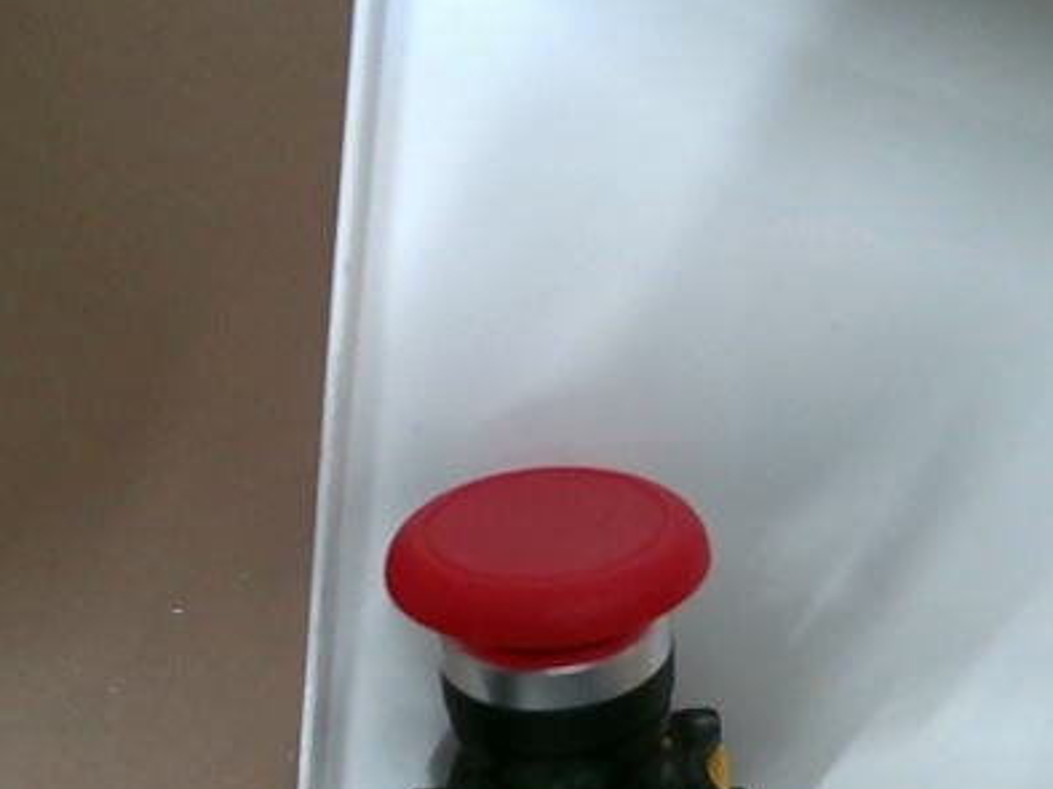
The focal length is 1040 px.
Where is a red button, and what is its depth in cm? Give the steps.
Location: (546, 568)
Edge pixels: (386, 568), (706, 568)
Apparent size = 706 - 386 = 320 px
True size ≈ 4.0 cm
Depth = focal length × true size / apparent size = 1040 × 4.0 / 320 = 13.0 cm
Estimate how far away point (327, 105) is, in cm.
26.7
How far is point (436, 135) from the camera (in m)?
0.126
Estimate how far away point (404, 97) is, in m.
0.125
